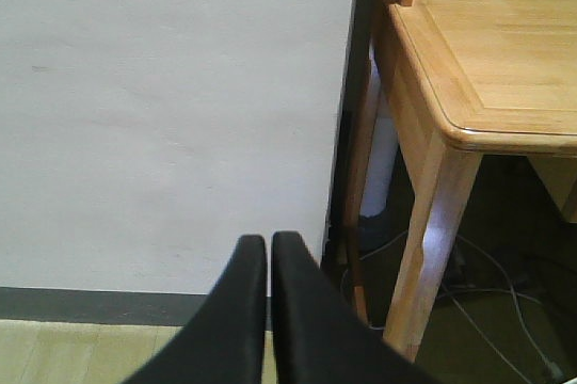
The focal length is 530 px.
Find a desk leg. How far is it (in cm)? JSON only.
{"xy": [448, 173], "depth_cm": 53.4}
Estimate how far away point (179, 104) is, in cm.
82.3
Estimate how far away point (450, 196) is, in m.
0.552
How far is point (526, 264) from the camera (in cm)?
135.3
